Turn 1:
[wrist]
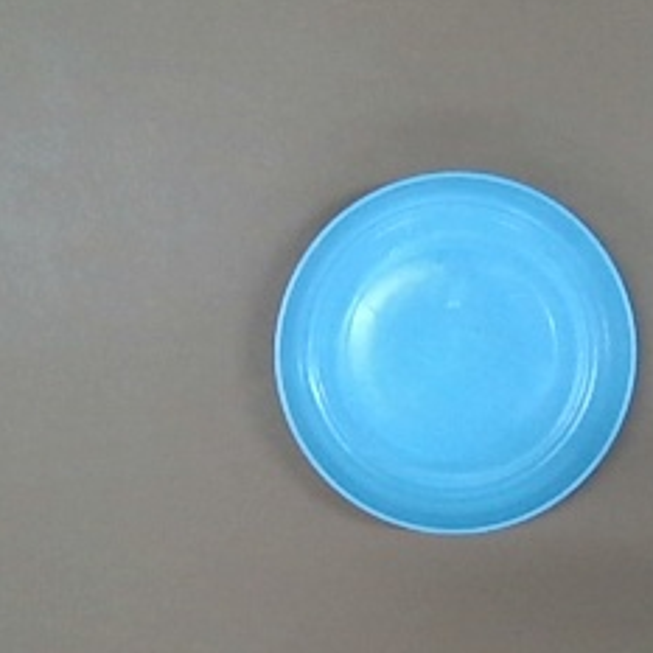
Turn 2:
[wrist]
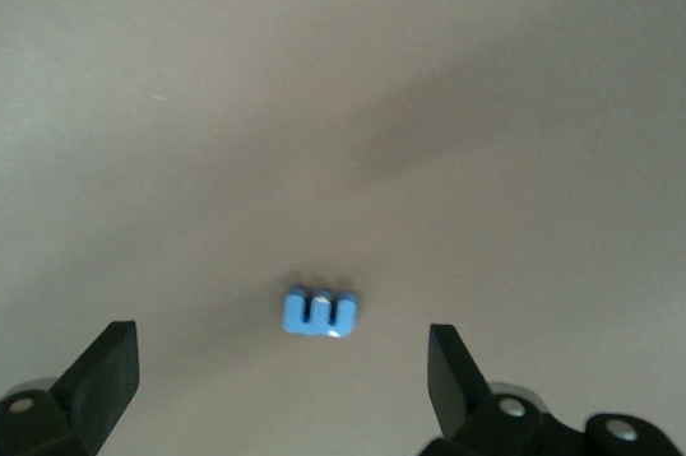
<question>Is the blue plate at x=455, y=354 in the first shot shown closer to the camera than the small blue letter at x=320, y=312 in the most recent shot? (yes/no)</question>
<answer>No.</answer>
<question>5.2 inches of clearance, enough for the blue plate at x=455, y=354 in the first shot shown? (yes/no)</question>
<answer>No.</answer>
